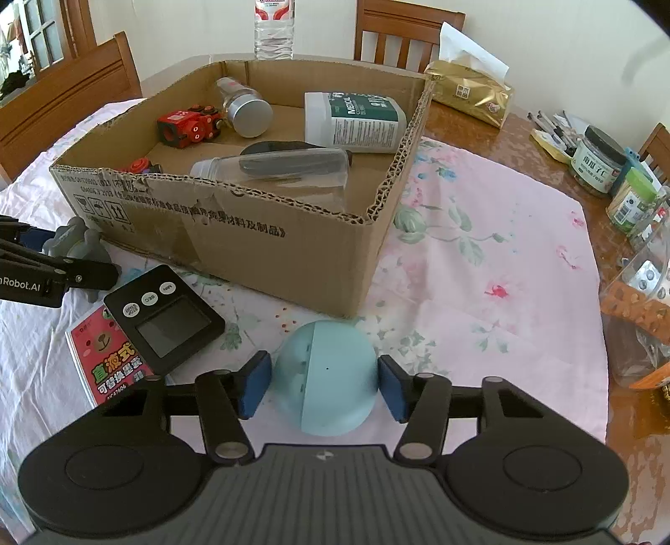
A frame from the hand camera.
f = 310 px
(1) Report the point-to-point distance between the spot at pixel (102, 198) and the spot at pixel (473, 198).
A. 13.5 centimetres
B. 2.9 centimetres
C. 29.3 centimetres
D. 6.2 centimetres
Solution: C. 29.3 centimetres
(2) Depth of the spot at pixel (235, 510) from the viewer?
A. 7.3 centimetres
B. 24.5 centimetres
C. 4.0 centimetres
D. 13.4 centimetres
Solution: C. 4.0 centimetres
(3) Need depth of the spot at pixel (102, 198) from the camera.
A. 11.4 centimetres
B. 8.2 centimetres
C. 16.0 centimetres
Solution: C. 16.0 centimetres
